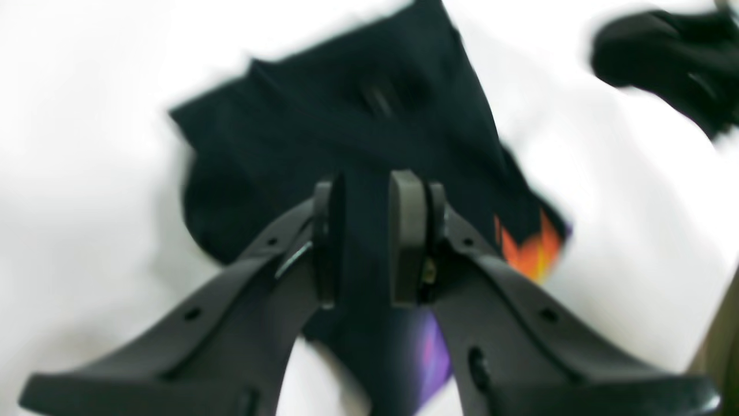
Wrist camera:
The direct distance between the surface at (539, 205) and the surface at (144, 159) works out to 10.6 in.
As the crow flies, the surface at (126, 51) to the surface at (425, 86) is 7.8 in.
Measured point to point, the surface at (103, 151) and the surface at (61, 320) are 3.8 in apart.
Of the surface at (126, 51) and the surface at (61, 320), nearest the camera position is the surface at (61, 320).
From the viewpoint of this photo, the surface at (539, 205) is 9.3 in away.
The depth of the surface at (144, 159) is 7.4 in.
In camera coordinates, the surface at (425, 86) has a depth of 8.7 in.
From the lens, the surface at (412, 107) is about 8.7 in away.
